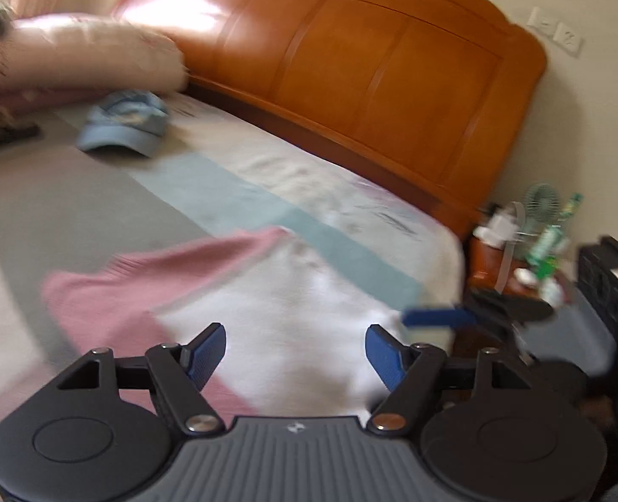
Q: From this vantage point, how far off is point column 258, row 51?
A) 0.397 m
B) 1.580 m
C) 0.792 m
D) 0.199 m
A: C)
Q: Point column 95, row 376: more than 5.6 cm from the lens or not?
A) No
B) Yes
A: B)
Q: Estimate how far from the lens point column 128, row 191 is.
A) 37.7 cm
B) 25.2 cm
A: A)
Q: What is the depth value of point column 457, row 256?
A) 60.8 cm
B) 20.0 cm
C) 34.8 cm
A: A)
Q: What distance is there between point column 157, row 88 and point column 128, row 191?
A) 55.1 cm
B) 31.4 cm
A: A)
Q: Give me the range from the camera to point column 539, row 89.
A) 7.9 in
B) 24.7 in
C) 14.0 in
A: B)
